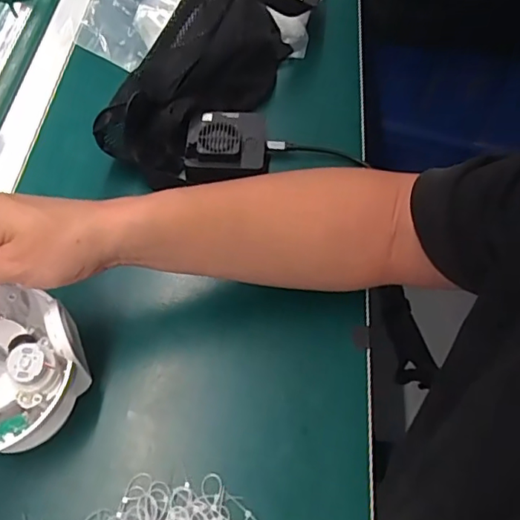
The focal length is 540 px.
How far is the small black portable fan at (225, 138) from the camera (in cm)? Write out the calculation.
Opposite edges: (186, 141), (266, 141)
Actual size ≈ 7.9 cm
Size in pixels = 266 − 186 = 80 px
Depth = focal length × actual size ÷ size in pixels = 540 × 7.9 ÷ 80 = 53.3 cm
